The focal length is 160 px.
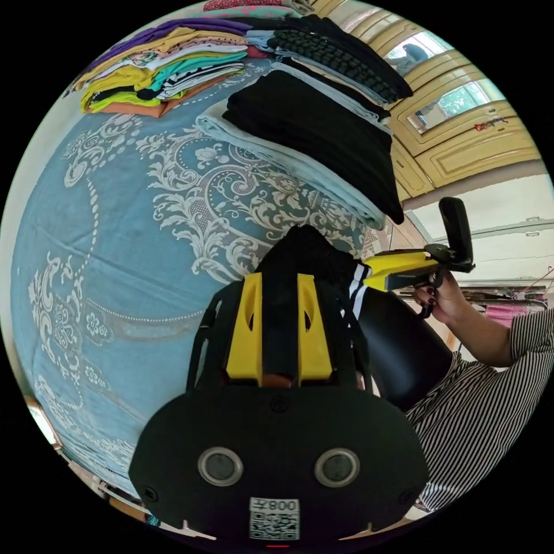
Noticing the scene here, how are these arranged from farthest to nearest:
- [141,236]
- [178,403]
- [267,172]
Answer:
[267,172] → [141,236] → [178,403]

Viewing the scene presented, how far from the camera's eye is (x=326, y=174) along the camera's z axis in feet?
0.830

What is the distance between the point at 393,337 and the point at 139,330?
1.681 feet

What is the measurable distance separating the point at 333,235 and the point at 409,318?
0.272 meters

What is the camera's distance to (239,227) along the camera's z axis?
266 mm

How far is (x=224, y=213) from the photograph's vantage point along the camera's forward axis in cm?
25.7

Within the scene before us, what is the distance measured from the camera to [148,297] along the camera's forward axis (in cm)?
21.9

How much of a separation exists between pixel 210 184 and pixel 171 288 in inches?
7.60

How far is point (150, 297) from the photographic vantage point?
221mm

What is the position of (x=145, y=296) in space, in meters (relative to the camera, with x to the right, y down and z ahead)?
(-0.223, 0.024, 0.218)

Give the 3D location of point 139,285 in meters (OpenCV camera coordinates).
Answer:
(-0.233, 0.006, 0.214)

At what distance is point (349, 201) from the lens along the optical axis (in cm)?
29.1

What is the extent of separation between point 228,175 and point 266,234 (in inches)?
5.39

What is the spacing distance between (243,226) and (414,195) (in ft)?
6.325

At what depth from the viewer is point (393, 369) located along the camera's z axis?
1.009 feet

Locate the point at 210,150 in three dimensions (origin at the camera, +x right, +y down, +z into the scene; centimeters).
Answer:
(-13.5, -26.3, 24.4)

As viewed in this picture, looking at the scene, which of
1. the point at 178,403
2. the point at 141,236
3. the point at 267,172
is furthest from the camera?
the point at 267,172

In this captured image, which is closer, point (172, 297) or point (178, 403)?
point (178, 403)

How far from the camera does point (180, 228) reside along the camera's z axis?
236 millimetres

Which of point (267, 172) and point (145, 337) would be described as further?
point (267, 172)

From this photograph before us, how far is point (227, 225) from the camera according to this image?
26.0cm

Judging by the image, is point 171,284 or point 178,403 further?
point 171,284

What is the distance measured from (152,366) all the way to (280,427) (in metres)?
0.308
